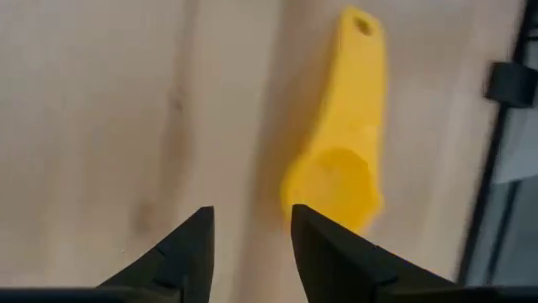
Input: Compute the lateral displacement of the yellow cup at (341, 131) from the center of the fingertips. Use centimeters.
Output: Estimate: 5.2 cm right.
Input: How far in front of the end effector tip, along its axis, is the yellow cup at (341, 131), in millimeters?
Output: Looks like 68 mm.
